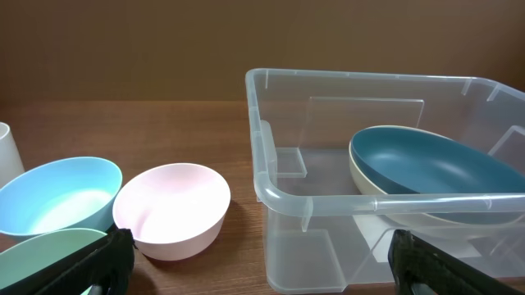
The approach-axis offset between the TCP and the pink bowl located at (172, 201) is 7.7 inches.
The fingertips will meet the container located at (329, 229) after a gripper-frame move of 1.9 inches right, 2.4 inches down and 2.9 inches forward.
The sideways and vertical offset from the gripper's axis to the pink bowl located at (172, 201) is 4.4 inches left and 5.2 inches down.
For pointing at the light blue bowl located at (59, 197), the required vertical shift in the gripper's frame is down.
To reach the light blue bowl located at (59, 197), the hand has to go left.
